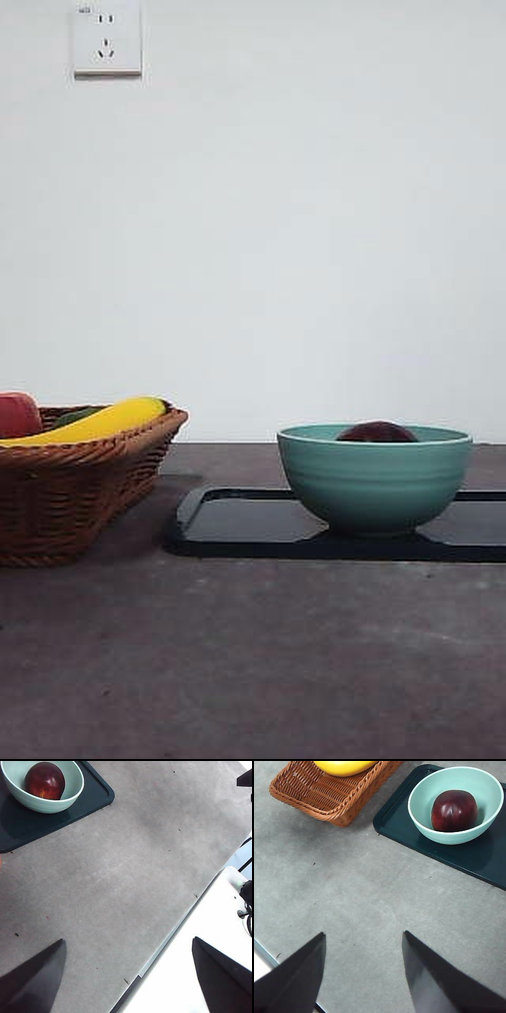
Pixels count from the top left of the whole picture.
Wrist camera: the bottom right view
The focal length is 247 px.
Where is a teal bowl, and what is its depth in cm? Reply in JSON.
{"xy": [420, 792], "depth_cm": 37.1}
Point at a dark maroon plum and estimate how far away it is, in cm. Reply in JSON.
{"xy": [455, 810], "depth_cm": 32.8}
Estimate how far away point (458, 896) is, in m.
0.33
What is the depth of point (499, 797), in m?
0.32
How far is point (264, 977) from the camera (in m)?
0.08
